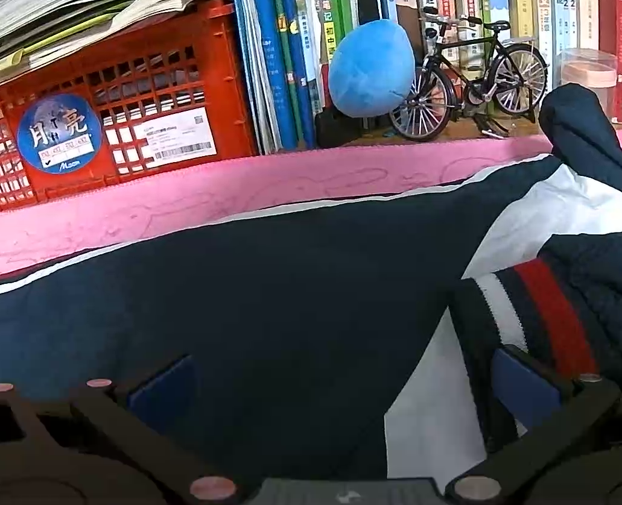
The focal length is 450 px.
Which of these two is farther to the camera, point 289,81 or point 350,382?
point 289,81

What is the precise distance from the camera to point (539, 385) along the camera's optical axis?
3.88 inches

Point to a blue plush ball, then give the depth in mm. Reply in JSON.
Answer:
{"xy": [373, 69], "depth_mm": 308}

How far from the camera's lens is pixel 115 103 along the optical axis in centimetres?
33.9

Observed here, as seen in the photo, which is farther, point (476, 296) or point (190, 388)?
point (476, 296)

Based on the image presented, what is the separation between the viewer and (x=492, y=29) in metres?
0.33

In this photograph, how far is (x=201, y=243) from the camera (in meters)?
0.22

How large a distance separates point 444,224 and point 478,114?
0.22 metres

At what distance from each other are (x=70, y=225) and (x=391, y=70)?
27.6 centimetres

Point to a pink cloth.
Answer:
(289, 195)

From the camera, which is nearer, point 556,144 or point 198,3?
point 556,144

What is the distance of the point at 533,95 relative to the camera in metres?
0.36

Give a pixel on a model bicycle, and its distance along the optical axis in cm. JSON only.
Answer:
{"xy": [476, 81], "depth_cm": 35.3}

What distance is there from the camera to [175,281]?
0.20m

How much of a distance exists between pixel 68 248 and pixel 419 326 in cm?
25.8

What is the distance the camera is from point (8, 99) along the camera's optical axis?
0.33 meters

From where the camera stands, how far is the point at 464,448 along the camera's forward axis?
0.12m

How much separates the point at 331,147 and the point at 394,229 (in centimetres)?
18.7

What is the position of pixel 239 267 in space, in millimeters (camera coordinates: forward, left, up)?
(199, 32, -7)

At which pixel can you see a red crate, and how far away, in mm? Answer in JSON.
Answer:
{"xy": [90, 117], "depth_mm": 350}

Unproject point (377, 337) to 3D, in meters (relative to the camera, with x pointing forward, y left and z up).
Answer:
(0.158, -0.024, -0.030)
